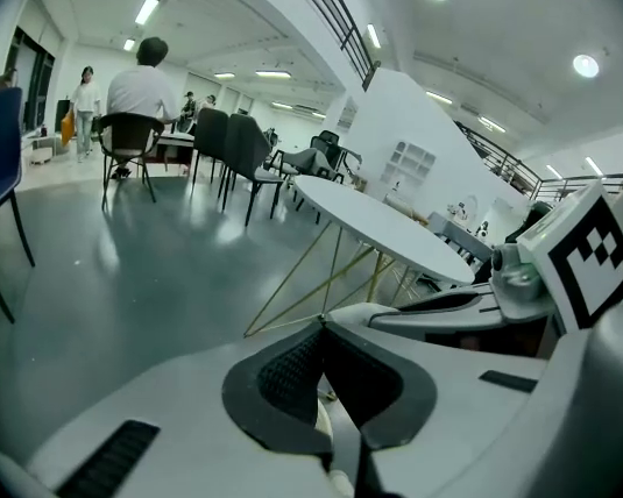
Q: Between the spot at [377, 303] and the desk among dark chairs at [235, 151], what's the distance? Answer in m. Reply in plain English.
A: About 1.58 m apart.
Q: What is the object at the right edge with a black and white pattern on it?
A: It is a white block or panel bearing a square black and white marker.
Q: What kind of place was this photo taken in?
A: It is a large, bright indoor room with white walls and a smooth grey-green floor.
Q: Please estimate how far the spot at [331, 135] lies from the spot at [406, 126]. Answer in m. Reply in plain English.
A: I'd say 2.40 m.
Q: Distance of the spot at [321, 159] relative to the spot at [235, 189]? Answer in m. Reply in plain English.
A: It comes to 1.17 m.
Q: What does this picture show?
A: A wide-angle view past a gripper's jaws shows a bright indoor space with tables, dark chairs and several people.
